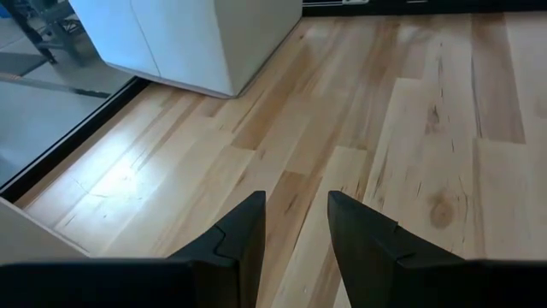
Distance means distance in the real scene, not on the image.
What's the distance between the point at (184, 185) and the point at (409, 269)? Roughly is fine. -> Best guess: 29 cm.
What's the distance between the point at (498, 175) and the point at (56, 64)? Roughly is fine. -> Best guess: 402 cm.
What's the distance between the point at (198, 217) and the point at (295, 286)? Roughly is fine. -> Best guess: 12 cm.
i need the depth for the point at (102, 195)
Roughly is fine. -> Its depth is about 33 cm.
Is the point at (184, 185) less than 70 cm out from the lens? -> Yep
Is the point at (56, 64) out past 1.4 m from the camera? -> Yep
